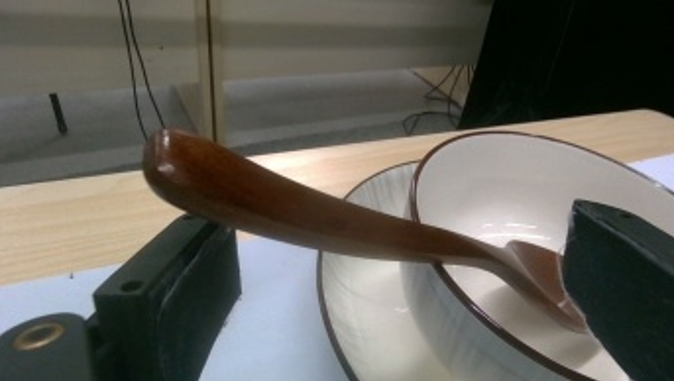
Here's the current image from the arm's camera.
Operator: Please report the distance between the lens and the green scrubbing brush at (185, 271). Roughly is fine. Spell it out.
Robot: green scrubbing brush not found
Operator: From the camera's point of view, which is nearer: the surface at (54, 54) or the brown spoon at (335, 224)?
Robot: the brown spoon at (335, 224)
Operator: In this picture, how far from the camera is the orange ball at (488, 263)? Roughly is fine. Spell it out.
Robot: no orange ball in view
